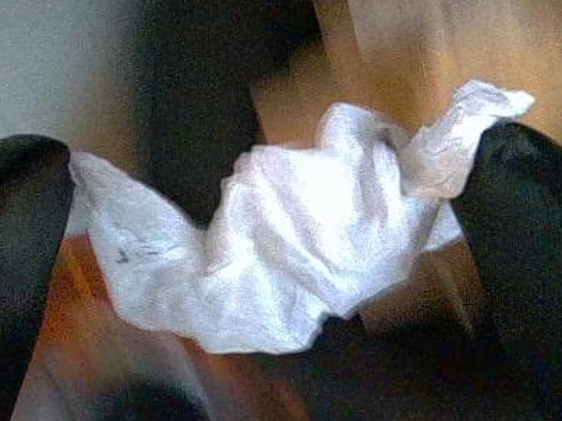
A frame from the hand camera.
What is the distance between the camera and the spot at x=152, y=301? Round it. 11 cm
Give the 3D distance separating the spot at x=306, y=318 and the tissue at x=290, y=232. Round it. 2 cm
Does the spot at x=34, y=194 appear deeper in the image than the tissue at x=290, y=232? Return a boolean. false
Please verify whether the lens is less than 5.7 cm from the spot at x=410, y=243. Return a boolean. false
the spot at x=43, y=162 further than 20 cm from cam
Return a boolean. false
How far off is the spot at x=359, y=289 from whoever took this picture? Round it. 11 cm
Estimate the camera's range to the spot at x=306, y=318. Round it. 12 cm
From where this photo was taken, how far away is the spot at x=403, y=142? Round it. 10 cm
